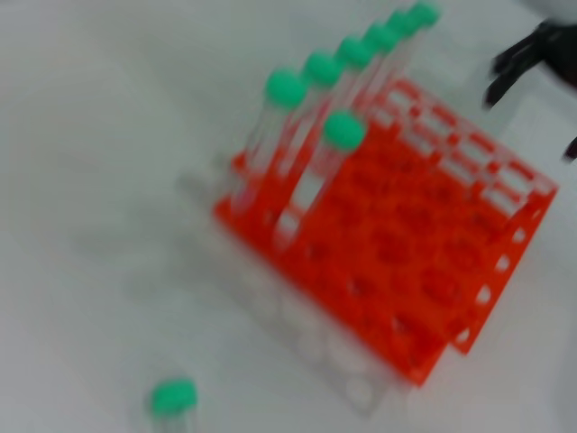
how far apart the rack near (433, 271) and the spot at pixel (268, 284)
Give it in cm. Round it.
Roughly 10cm in a straight line.
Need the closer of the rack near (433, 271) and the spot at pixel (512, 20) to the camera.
The rack near (433, 271) sits closer.
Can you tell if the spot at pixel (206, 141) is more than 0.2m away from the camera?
Yep.
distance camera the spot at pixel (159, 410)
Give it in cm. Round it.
That's 27cm.
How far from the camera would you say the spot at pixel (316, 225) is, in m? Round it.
The spot at pixel (316, 225) sits about 0.32m away.
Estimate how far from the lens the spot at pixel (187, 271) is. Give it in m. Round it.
The depth is 0.33m.
